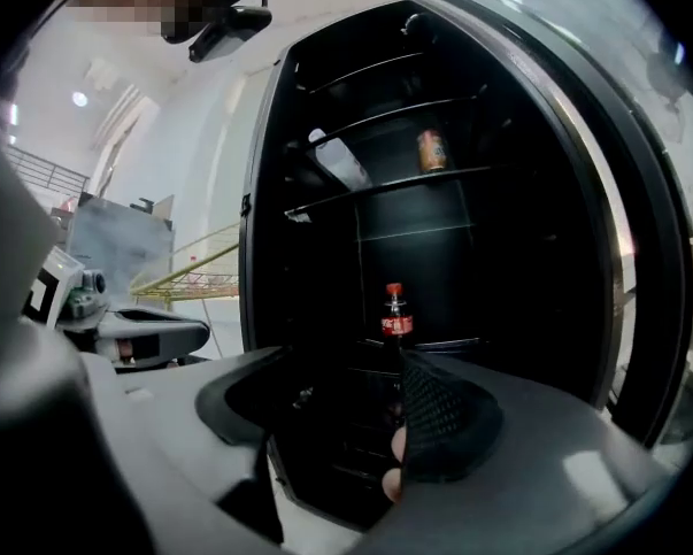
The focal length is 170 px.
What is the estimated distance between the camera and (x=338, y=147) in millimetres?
289

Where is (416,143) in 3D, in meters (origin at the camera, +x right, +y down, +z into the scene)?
(0.200, -0.377, 0.390)

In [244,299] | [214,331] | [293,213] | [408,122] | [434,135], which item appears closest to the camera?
[244,299]

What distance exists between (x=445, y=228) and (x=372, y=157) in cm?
29.0

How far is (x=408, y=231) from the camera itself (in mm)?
404

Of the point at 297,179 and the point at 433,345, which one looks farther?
the point at 433,345

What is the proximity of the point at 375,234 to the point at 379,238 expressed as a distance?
15 millimetres

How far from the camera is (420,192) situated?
390 millimetres

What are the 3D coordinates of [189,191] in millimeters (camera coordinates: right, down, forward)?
(-954, -506, 753)

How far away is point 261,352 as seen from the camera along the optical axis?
76 mm

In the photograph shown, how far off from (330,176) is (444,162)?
0.264m

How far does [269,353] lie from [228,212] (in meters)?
1.144

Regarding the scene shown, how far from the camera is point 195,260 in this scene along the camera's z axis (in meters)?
0.806

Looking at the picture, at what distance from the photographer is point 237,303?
2.119 ft

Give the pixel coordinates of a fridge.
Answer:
(534,206)

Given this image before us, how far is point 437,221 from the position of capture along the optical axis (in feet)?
1.232

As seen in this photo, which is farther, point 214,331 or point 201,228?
point 201,228

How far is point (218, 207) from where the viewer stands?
899mm
